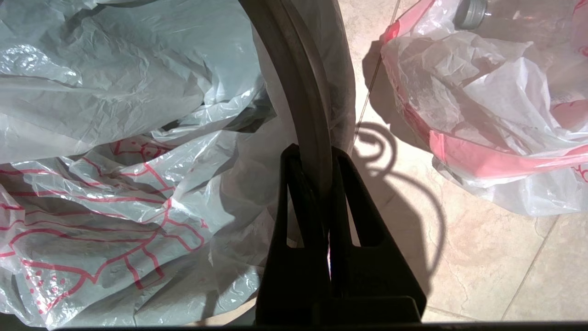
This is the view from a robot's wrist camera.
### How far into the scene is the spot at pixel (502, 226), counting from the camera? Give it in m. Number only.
0.402

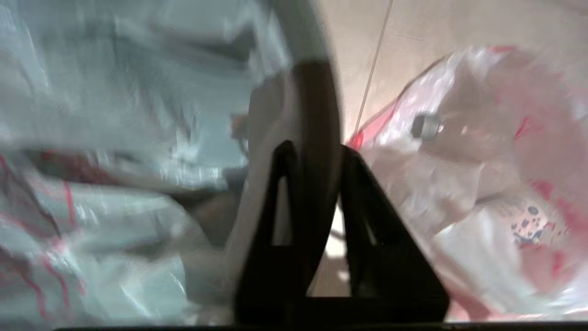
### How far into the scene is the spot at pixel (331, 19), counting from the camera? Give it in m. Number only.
0.343

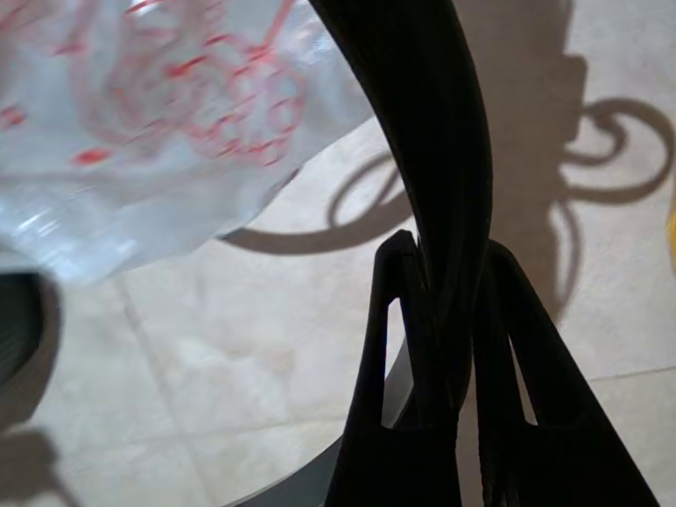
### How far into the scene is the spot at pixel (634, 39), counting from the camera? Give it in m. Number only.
0.364

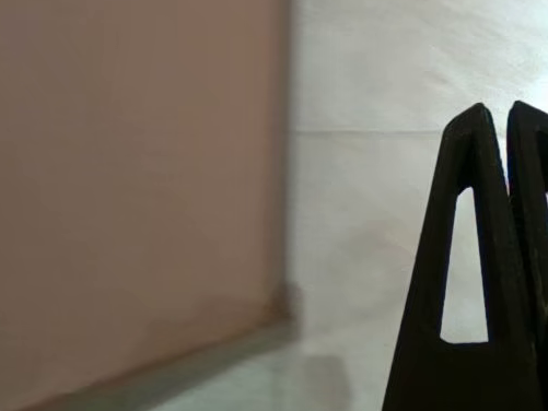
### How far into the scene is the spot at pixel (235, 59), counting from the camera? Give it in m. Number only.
0.541

